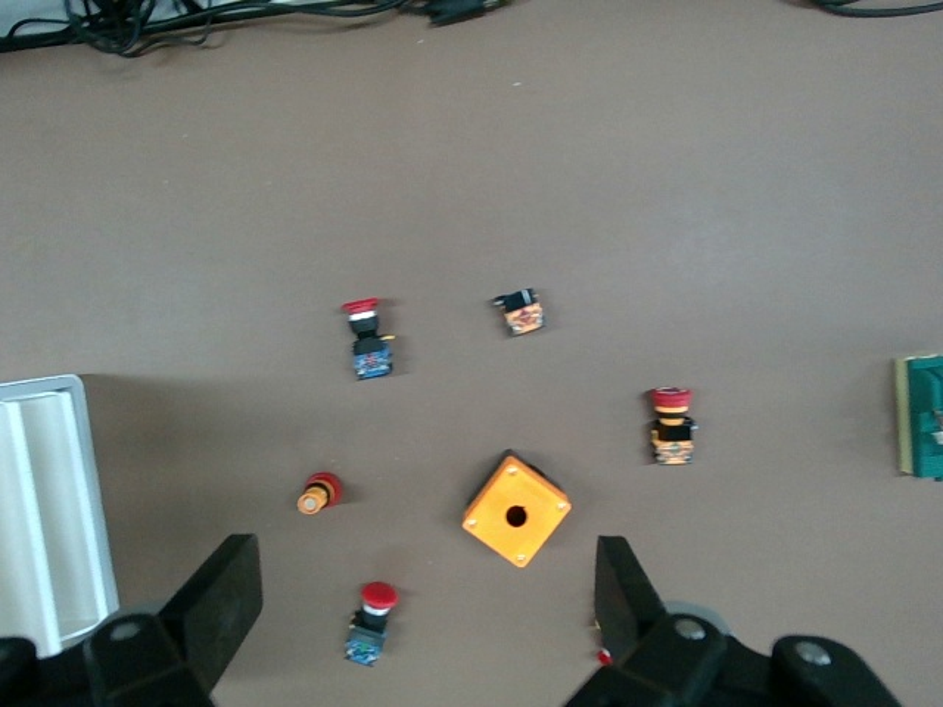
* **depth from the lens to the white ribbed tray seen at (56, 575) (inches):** 22.1
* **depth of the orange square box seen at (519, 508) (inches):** 21.6
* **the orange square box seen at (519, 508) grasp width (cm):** 7.7
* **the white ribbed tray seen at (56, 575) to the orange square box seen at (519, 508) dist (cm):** 46.4
